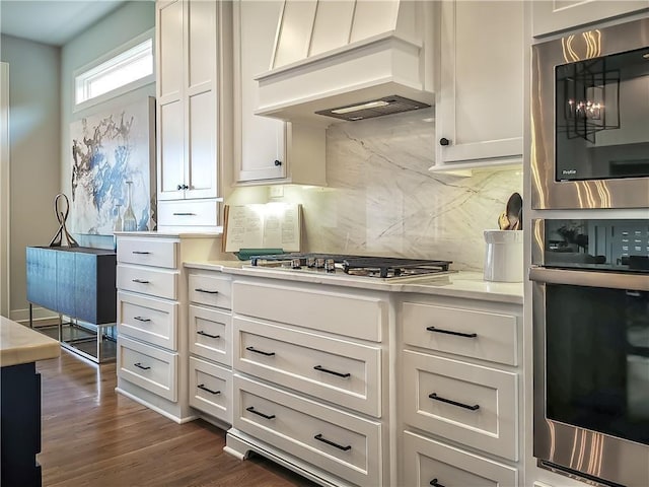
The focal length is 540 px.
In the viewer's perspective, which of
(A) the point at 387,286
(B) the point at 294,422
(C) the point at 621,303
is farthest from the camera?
(B) the point at 294,422

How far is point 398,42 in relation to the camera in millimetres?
2139

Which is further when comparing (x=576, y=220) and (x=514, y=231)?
(x=514, y=231)

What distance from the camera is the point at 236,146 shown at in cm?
317

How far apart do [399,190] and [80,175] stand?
13.1 ft

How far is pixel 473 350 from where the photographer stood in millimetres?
1745

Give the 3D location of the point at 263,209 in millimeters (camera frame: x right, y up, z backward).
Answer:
(-372, 206, -3246)

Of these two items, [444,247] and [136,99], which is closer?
[444,247]

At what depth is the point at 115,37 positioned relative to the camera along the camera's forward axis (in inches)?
193

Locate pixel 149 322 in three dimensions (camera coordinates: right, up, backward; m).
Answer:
(-1.04, -0.47, -3.20)

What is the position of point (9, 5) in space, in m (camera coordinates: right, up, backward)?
(-2.76, 2.08, -4.68)

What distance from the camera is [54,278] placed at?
471cm

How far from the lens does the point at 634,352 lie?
135 cm

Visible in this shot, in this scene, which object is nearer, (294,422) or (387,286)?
(387,286)

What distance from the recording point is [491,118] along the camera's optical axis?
2041 mm

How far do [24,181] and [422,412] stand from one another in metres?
5.28

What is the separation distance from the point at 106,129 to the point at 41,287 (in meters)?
1.59

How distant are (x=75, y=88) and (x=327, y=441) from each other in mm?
4956

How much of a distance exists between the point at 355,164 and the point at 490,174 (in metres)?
0.78

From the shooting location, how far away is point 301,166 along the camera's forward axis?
9.50ft

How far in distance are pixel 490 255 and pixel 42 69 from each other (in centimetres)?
557

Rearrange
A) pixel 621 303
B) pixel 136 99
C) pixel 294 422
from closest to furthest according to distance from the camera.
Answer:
1. pixel 621 303
2. pixel 294 422
3. pixel 136 99

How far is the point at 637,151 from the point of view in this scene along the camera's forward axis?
1.34 m
